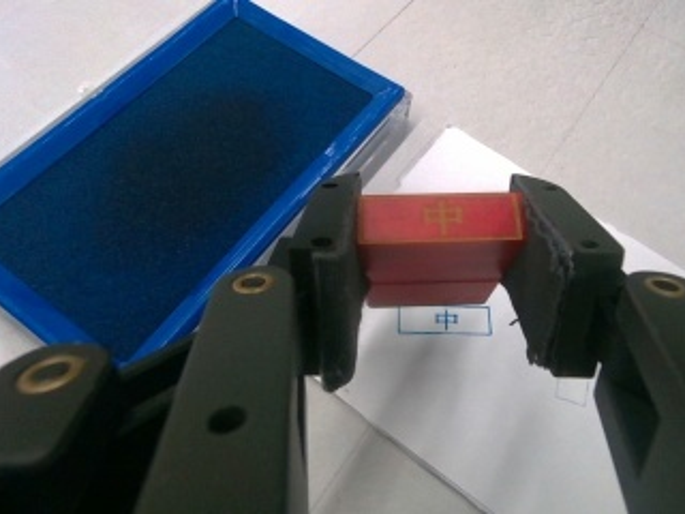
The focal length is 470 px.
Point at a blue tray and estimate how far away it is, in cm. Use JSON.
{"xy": [155, 191], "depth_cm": 14.5}
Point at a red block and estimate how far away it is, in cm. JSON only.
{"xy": [442, 240], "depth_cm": 9.8}
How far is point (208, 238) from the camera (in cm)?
14.0
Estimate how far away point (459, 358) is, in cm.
14.4
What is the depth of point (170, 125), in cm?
15.6
